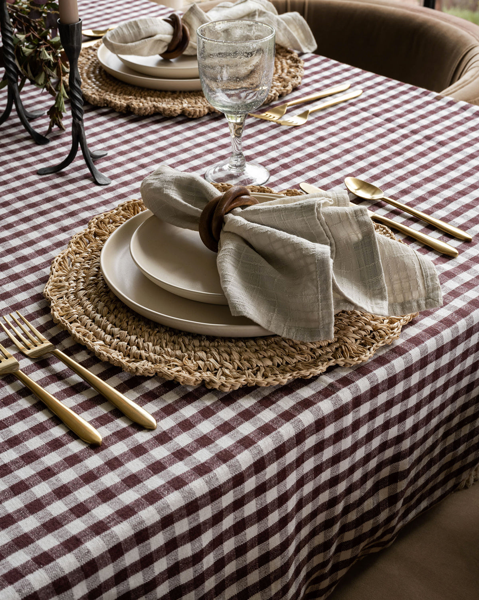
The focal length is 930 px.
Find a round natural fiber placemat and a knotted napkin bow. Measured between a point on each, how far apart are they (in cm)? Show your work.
Round natural fiber placemat: pixel (185, 347), depth ≈ 87.1 cm
Knotted napkin bow: pixel (299, 257), depth ≈ 85.1 cm
Difference across the image ≈ 13.5 cm
Depth difference = 87.1 - 85.1 = 2.0 cm
Distance = √(difference across the image² + depth difference²) = √(13.5² + 2.0²) = 13.6 cm
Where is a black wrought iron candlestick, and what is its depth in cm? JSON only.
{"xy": [76, 105], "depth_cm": 119.9}
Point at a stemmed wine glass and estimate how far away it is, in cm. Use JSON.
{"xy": [236, 85], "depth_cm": 109.5}
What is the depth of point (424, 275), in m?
0.885
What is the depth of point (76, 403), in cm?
83.5
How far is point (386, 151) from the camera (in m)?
1.232
